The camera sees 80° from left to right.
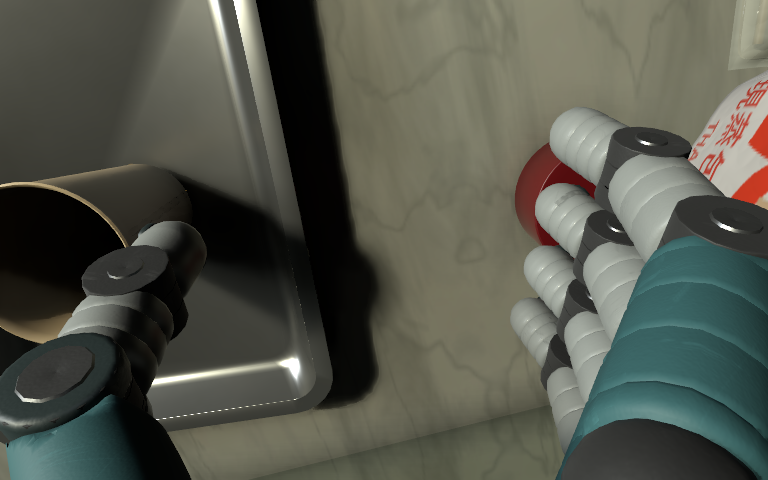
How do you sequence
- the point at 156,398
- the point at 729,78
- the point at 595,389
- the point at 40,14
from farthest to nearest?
the point at 156,398 > the point at 729,78 > the point at 40,14 > the point at 595,389

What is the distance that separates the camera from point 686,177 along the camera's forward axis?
0.086 m

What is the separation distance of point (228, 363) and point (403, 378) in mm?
142

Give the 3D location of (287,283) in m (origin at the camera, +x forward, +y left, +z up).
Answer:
(0.340, 0.071, -0.032)

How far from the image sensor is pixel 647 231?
3.34 inches

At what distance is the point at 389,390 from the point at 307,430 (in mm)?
80

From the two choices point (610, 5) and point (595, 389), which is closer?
point (595, 389)

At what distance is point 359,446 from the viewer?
0.401m

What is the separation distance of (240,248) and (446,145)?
16.5 centimetres

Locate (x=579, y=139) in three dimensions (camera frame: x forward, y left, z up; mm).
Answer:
(114, -48, 25)

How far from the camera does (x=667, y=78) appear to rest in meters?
0.311

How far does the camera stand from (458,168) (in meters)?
0.325

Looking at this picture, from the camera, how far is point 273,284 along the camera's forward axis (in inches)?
13.61

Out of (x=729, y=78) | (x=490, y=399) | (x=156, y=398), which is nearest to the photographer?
(x=729, y=78)

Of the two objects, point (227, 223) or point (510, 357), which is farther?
point (510, 357)

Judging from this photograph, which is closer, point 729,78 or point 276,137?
point 276,137

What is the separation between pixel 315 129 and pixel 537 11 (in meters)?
0.162

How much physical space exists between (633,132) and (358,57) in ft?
0.742

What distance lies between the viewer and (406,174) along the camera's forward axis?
1.065 ft

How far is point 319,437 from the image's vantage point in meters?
0.396

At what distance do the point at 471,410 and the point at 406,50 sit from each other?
0.292 meters

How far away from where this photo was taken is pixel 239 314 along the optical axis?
35.3cm

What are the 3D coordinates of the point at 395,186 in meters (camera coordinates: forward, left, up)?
(0.327, -0.008, 0.038)
